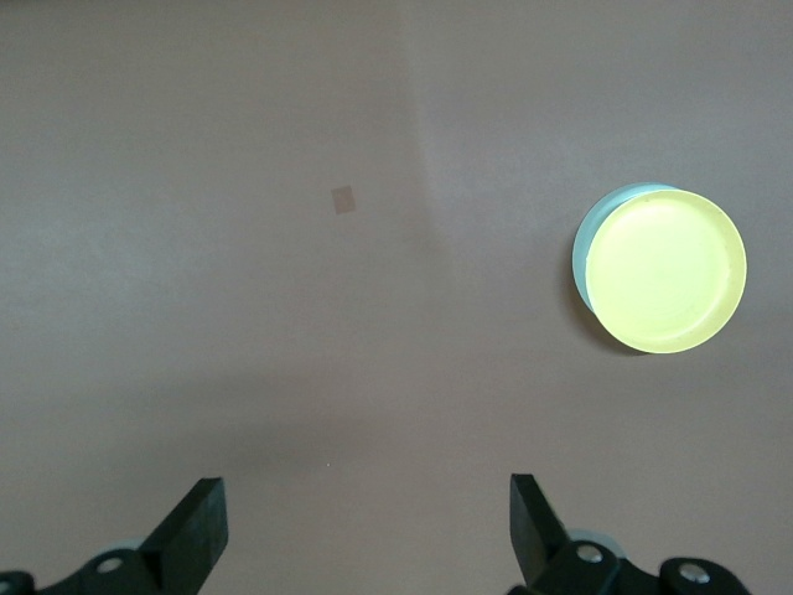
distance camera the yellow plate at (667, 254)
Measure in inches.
21.9 inches
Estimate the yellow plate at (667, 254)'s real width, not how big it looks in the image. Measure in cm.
18.3 centimetres
